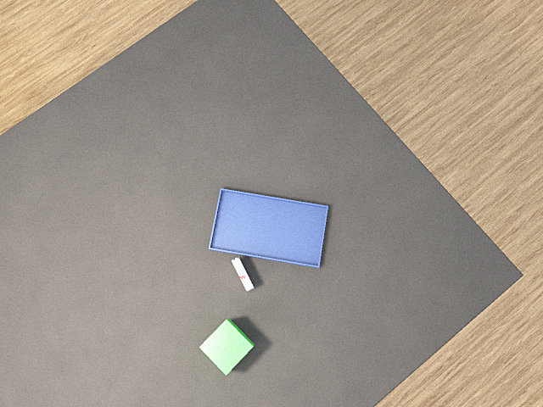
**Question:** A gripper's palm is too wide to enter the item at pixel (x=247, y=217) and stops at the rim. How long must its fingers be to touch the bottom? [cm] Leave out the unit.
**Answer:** 1.0

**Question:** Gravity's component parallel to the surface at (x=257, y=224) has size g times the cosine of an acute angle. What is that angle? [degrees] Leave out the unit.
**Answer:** 90

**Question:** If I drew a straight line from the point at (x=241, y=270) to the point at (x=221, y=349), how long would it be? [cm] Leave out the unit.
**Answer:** 11.8

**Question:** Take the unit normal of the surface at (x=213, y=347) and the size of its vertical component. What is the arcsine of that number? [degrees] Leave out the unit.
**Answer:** 90

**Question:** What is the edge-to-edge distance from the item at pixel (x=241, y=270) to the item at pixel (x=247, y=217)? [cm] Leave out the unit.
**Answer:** 0.6

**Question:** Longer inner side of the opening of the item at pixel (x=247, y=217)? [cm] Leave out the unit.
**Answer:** 16.9

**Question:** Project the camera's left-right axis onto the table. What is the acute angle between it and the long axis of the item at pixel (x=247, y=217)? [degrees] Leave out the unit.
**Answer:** 10

